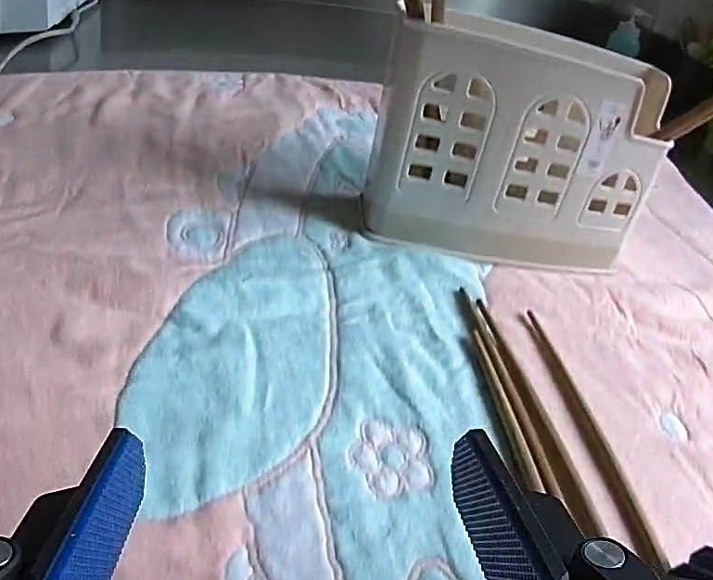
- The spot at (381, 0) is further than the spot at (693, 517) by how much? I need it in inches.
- 31.3 inches.
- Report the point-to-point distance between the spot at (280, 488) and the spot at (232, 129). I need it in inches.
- 12.9 inches.
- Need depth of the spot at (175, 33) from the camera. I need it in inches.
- 27.9 inches.
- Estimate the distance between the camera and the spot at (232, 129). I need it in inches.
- 18.0 inches.
